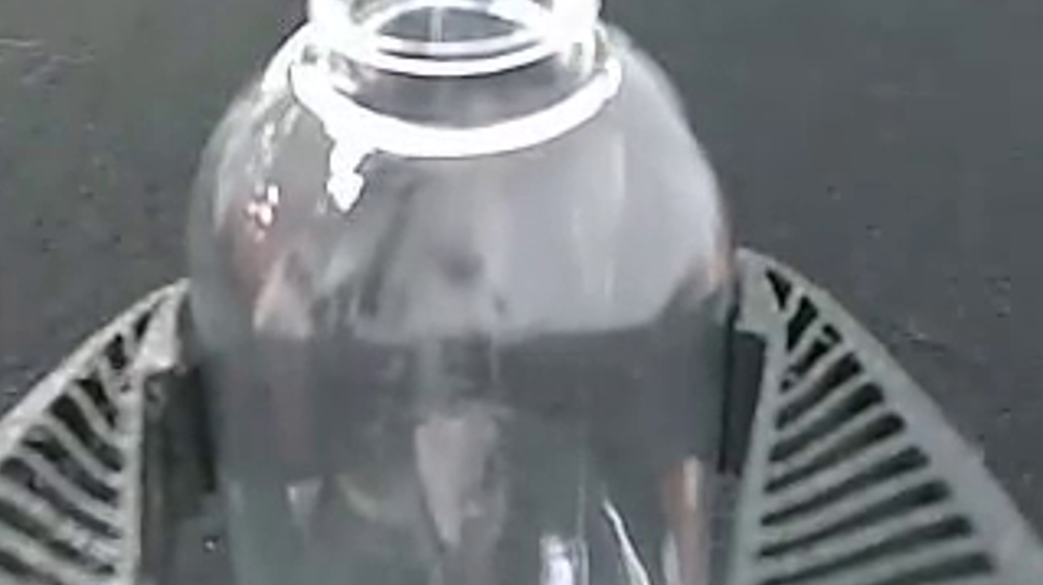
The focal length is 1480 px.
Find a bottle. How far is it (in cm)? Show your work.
Position in the image: (462, 256)
Opposite edges: (197, 334), (724, 334)
Apparent size = 724 - 197 = 527 px
Real size ≈ 4.2 cm
Distance = focal length × real size / apparent size = 1480 × 4.2 / 527 = 11.8 cm
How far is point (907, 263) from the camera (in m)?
0.337
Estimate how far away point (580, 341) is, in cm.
11.2
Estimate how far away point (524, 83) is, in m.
0.108
